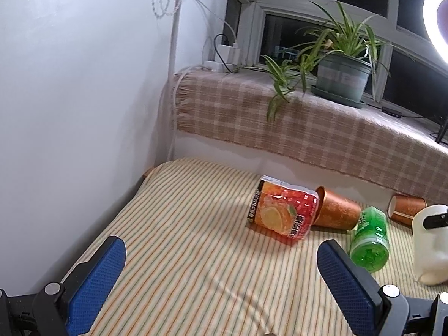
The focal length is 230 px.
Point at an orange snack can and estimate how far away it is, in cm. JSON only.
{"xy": [282, 207], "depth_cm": 32.9}
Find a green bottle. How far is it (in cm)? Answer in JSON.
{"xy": [369, 251], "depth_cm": 28.1}
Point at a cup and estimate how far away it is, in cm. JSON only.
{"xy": [337, 212], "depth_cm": 35.6}
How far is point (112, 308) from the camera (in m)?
0.22
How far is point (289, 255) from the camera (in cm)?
33.2
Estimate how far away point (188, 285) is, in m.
0.27
